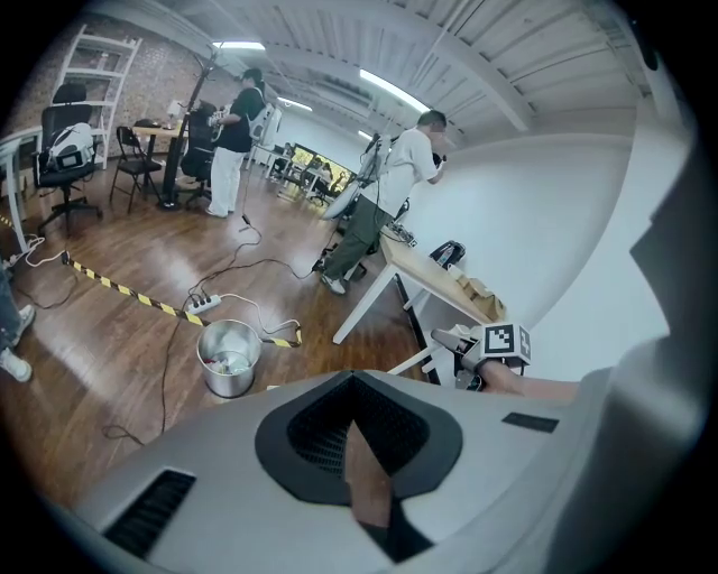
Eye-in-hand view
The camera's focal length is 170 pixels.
Question: Depth of the point at column 463, row 364 from the viewer? A rough figure will do.
Answer: About 0.3 meters.

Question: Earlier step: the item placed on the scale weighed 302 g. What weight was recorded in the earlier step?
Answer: The recorded weight was 302 g.

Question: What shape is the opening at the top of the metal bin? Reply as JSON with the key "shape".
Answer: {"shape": "round"}

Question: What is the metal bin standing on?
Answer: The wooden floor

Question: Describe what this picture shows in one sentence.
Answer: A wide fisheye view of an open room with a dark wooden floor, where people are standing and sitting among tables, chairs, cables and a metal bin, with part of a grey device in the foreground.

